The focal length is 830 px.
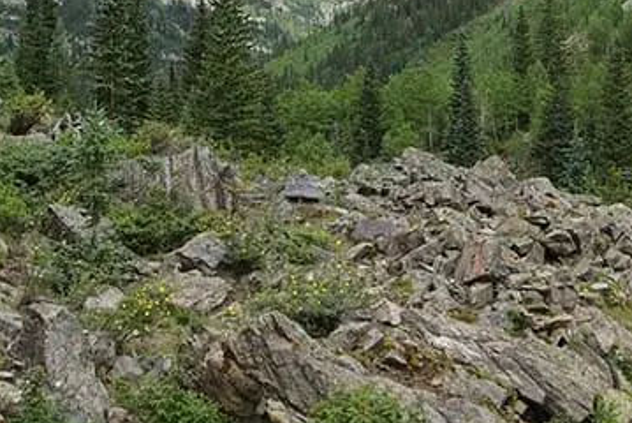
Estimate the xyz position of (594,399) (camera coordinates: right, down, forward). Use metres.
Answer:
(4.73, 3.15, 14.08)

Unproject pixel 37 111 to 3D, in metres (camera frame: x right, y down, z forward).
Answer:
(-10.00, -3.65, 30.32)

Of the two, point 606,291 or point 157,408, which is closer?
point 157,408

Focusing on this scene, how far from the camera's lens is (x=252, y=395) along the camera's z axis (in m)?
11.7

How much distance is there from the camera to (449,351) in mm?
13647

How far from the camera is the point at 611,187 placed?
60226 mm

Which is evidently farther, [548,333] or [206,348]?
[548,333]

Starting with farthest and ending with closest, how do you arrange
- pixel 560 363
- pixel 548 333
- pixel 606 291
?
pixel 606 291 → pixel 548 333 → pixel 560 363

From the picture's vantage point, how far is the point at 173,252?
61.8ft

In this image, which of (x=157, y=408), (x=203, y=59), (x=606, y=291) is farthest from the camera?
(x=203, y=59)

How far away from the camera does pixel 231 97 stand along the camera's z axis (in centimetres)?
4795

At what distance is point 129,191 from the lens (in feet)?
73.5

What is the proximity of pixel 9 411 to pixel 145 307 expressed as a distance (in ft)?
12.7

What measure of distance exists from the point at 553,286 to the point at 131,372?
11532mm

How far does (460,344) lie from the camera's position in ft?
46.3

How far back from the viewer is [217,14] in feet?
168

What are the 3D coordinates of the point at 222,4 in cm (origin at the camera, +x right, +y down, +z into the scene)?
(-577, -1298, 5125)

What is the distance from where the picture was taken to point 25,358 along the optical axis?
12482 mm

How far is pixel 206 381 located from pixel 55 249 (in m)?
6.57

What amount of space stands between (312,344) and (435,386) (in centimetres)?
200

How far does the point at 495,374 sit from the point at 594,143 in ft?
193

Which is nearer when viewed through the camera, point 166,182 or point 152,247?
point 152,247

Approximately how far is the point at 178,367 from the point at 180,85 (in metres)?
64.8
